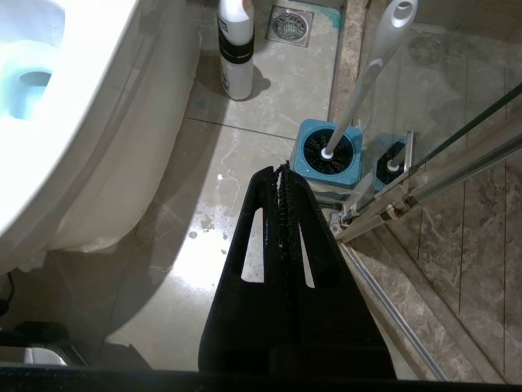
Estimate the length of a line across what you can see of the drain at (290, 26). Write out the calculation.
Physical size: about 9.4 cm
Edge pixels: (268, 22), (310, 30)
Size in pixels = sqrt((310 - 268)^2 + (30 - 22)^2) = 43 px
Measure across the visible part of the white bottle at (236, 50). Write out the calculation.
Physical size: about 5.8 cm
Edge pixels: (219, 50), (253, 50)
Size in pixels = 253 - 219 = 34 px
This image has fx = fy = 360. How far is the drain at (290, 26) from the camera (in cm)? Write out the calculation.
Depth = focal length * physical size / size in pixels = 360 * 9.4 / 43 = 78.7 cm
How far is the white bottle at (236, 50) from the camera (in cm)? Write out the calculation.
Depth = focal length * physical size / size in pixels = 360 * 5.8 / 34 = 61.4 cm
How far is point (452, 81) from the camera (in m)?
0.307
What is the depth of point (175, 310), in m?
0.624
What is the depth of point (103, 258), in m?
0.647
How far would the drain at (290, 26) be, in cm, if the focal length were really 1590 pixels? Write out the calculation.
Depth = focal length * physical size / size in pixels = 1590 * 9.4 / 43 = 347.6 cm
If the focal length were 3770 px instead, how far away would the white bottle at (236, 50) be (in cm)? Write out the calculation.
Depth = focal length * physical size / size in pixels = 3770 * 5.8 / 34 = 643.1 cm
